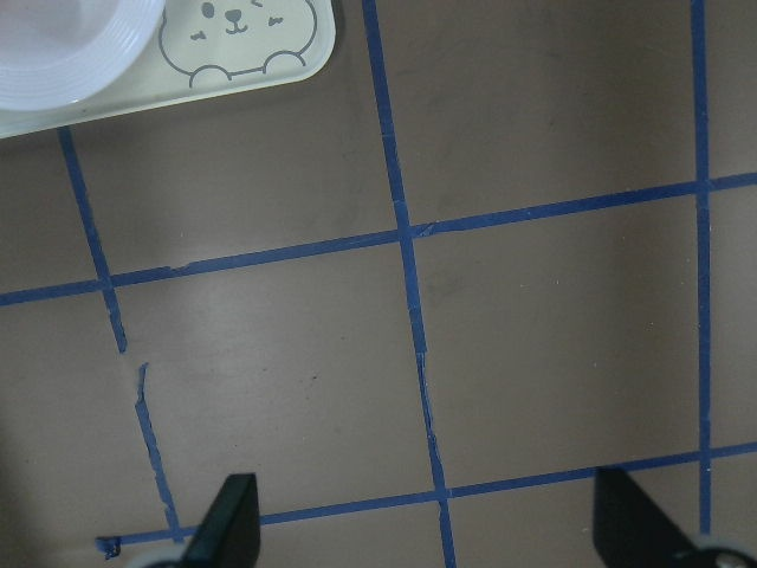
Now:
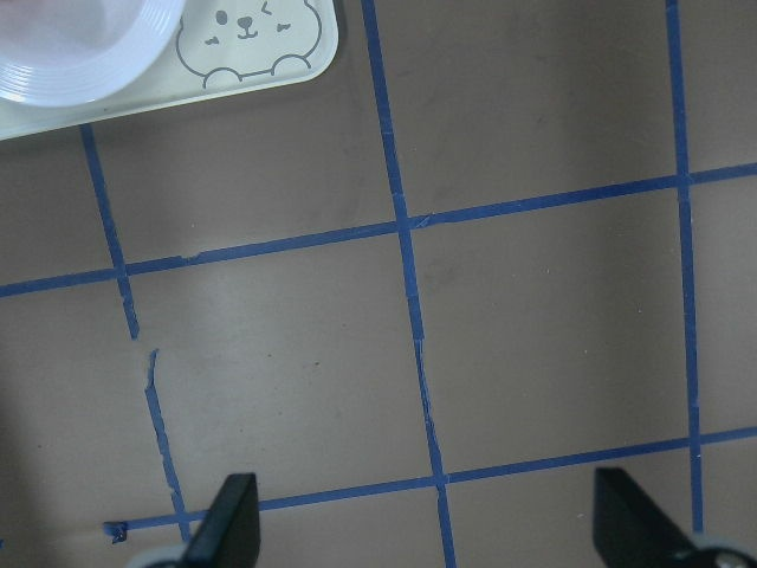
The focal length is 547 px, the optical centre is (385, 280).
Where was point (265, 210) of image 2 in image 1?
[258, 218]
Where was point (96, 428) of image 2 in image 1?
[85, 444]
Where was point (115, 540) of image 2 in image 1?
[108, 556]
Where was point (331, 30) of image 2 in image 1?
[328, 24]
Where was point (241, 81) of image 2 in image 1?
[231, 80]
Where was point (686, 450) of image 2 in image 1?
[696, 464]
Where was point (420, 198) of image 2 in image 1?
[423, 205]
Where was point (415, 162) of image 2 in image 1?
[418, 167]
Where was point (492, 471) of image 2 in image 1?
[496, 485]
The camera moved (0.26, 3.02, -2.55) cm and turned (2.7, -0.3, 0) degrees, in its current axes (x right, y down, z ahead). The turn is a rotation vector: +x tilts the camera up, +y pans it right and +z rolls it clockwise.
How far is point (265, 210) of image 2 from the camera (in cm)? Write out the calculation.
Same point in image 1: (258, 218)
Lens distortion: small
Without the rotation = (258, 218) rotated by (-2.7, 0.3, 0) degrees = (262, 244)
Shift in y = 244 - 210 = 34 px
Pixels from centre = 244 - 280 = -36 px
Depth = (focal length * move down - pixels from centre * move ahead) / shift = (547 * 3.02 - (-36) * (-2.55)) / 34 = (1651.94 - 91.8) / 34 = 1560.14 / 34 = 45.9 cm
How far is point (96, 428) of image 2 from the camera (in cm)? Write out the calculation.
Same point in image 1: (85, 444)
Lens distortion: small
Without the rotation = (85, 444) rotated by (-2.7, 0.3, 0) degrees = (84, 472)
Shift in y = 472 - 428 = 44 px
Pixels from centre = 472 - 280 = 192 px
Depth = (focal length * move down - pixels from centre * move ahead) / shift = (547 * 3.02 - 192 * (-2.55)) / 44 = (1651.94 - (-489.6)) / 44 = 2141.54 / 44 = 48.7 cm
